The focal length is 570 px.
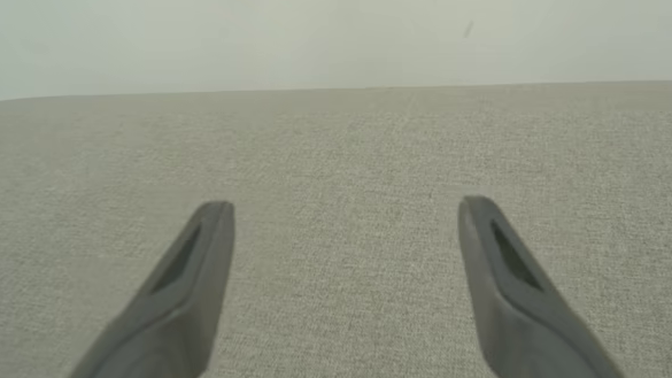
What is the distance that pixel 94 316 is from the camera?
0.258 meters

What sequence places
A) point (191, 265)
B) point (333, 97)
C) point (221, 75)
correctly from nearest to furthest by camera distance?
1. point (191, 265)
2. point (333, 97)
3. point (221, 75)

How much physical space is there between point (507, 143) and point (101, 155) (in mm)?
275

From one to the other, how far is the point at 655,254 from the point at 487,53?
0.396 metres

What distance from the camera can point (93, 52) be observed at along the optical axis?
753mm

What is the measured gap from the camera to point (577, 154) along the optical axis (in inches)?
12.07

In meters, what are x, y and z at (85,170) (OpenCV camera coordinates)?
(-0.166, -0.013, 0.385)

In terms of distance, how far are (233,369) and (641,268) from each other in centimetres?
17.0

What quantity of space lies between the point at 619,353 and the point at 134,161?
0.313m

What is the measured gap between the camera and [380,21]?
23.82 inches

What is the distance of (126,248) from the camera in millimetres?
295

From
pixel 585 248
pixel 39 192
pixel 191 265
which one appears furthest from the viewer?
pixel 39 192

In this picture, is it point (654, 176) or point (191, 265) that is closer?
point (191, 265)

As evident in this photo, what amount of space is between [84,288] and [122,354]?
0.726 ft

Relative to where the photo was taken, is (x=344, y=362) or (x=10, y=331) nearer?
(x=344, y=362)

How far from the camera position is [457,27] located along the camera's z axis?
0.582m

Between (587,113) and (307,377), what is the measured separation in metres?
0.255

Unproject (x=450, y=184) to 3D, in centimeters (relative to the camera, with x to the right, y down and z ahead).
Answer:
(6.2, -0.3, 29.8)

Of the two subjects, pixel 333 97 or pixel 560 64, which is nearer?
pixel 333 97

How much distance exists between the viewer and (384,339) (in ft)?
0.709

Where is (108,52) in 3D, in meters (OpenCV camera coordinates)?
(-0.292, -0.177, 0.744)

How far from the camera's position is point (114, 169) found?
380 millimetres

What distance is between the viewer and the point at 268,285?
0.832 feet
